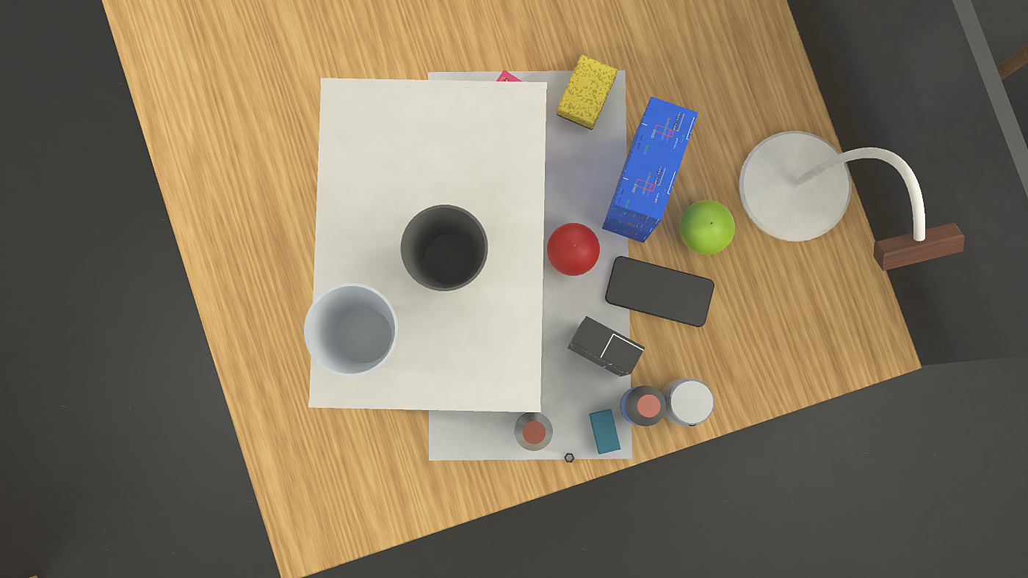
(1) Depth of pixel x=637, y=404 from the viewer? Report lengths in feet. Number only.
Solution: 5.2
(2) Pixel x=491, y=182 — depth? Report lengths in feet. Number only.
Solution: 4.1
(3) Does the camera see the cup @ x=351, y=329 at a greater distance than the bottle @ x=533, y=431? Write 1 for yes and 0 for no.
Solution: 0
(4) What's the depth of the box @ x=606, y=347 in this frame? Report lengths in feet. Number only.
Solution: 5.1
(5) quick q: the phone @ x=659, y=291 farther from cam than pixel x=456, y=147? Write 1 for yes and 0 for no.
Solution: 1
